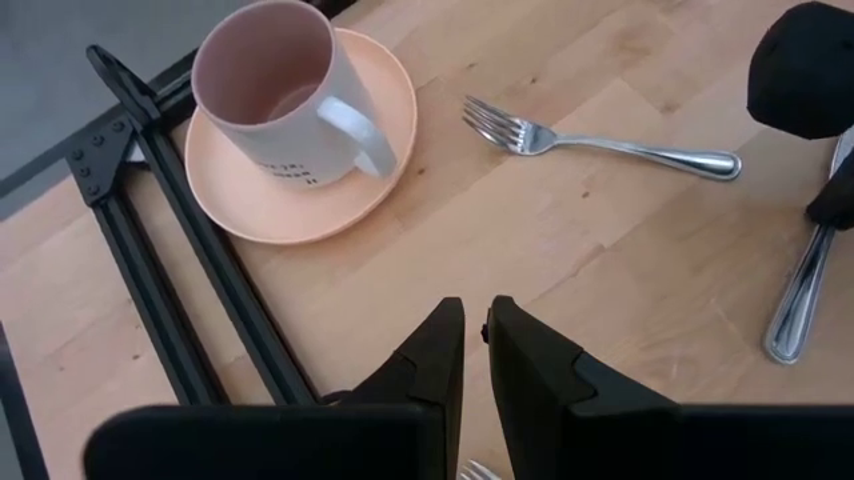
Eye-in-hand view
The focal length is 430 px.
<question>hey, quick one: which side does the fork at [602, 140] need to scoot toward to be centred horizontally in the picture?</question>
<answer>Left</answer>
<question>Across the image, toward the fork at [602, 140], which way does the pink saucer at [288, 200] need to go? Left or right?</question>
<answer>Right</answer>
<question>do the fingertips overshoot the pink saucer at [288, 200] when the gripper goes 10 centimeters forward? Write 1 for yes and 0 for no.</question>
<answer>0</answer>
<question>As seen in this image, should the gripper go down or up to line up with the fork at [602, 140]?</question>
<answer>Up</answer>
<question>Is the gripper's fingertip position short of the fork at [602, 140] after moving 10 centimeters forward? Write 1 for yes and 0 for no.</question>
<answer>1</answer>
